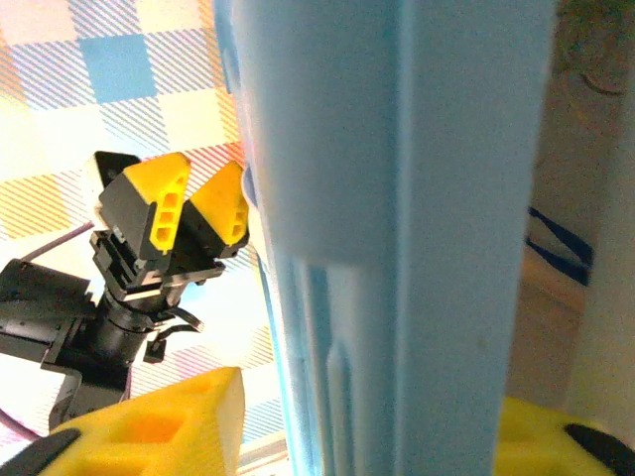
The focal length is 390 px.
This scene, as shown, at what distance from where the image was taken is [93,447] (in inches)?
2.29

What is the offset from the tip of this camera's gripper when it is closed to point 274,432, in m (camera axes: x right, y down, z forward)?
(-0.080, 0.359, 0.697)

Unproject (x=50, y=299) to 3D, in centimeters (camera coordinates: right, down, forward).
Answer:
(-20.1, 4.6, 29.6)

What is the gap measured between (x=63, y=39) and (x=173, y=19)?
15.4cm

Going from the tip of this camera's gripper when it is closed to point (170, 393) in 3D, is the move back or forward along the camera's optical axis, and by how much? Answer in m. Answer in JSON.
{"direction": "back", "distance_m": 0.017}

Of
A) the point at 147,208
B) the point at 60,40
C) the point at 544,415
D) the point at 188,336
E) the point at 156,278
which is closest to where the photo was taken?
the point at 544,415

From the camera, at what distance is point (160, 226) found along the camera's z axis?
25.1 cm

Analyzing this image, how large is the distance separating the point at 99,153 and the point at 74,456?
306 mm

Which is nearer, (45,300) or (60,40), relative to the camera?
(45,300)

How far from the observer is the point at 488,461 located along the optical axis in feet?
0.177

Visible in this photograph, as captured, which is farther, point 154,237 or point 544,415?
point 154,237

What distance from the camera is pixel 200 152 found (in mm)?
638

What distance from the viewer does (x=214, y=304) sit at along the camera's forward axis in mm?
711

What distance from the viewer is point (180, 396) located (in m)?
0.074

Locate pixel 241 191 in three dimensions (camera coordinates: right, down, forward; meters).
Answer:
(-0.055, -0.036, 0.299)

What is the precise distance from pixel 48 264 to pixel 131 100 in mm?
287

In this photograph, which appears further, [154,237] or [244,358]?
[244,358]

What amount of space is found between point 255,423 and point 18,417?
1.358 ft

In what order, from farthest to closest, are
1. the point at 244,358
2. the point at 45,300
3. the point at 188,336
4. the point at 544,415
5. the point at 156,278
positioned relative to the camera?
the point at 244,358 → the point at 188,336 → the point at 45,300 → the point at 156,278 → the point at 544,415

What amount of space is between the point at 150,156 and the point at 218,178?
368 millimetres

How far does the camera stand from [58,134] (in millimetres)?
568

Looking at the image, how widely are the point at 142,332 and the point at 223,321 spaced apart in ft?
1.355

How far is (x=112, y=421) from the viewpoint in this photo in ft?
0.215

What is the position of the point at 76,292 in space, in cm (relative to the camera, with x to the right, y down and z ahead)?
(-18.9, 4.2, 31.0)

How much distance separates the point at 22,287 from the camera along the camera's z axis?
11.40 inches

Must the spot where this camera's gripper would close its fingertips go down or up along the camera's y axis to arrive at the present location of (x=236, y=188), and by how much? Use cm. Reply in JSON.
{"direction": "up", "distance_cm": 7.4}

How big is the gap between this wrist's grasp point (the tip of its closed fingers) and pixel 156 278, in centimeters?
20.7
